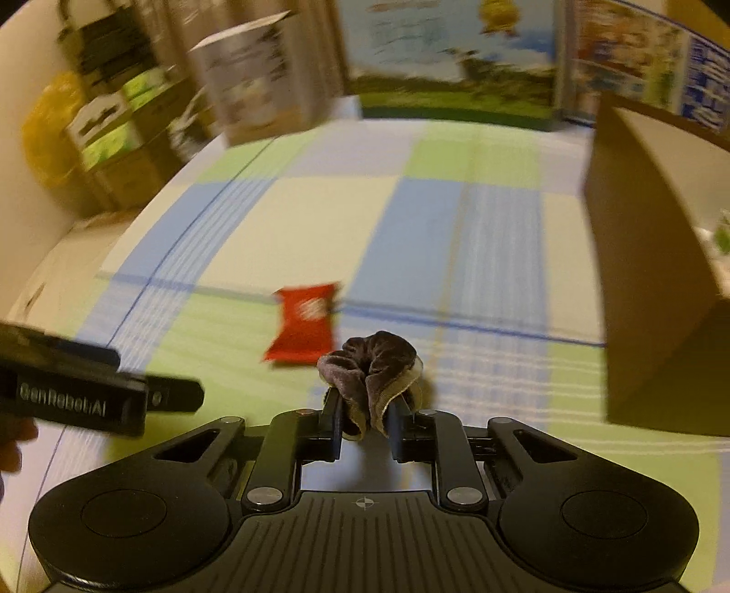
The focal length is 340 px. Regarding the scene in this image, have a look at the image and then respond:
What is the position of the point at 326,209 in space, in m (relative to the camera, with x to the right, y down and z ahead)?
(-0.036, -0.103, 0.318)

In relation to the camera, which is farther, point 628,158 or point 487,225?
point 487,225

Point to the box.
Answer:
(657, 283)

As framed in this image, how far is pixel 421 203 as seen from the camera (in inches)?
11.90

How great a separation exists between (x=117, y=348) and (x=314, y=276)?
0.198 meters

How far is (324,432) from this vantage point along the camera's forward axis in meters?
0.095

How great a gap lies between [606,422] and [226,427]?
0.659ft

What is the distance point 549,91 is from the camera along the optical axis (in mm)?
320

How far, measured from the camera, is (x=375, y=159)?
362mm

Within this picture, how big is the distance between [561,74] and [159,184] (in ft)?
3.662

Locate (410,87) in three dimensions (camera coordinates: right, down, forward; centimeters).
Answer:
(6.3, -30.7, 38.3)

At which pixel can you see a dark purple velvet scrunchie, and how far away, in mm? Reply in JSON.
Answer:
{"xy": [372, 365], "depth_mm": 139}

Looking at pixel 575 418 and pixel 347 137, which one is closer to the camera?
pixel 575 418

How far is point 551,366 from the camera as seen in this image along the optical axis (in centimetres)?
19.0

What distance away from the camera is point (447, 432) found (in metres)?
0.084

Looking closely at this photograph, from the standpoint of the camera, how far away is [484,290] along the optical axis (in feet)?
0.765

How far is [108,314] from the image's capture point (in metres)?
0.286

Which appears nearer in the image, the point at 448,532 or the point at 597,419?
the point at 448,532

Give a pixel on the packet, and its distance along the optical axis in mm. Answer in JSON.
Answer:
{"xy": [303, 326], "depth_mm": 219}

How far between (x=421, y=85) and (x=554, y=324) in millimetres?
359
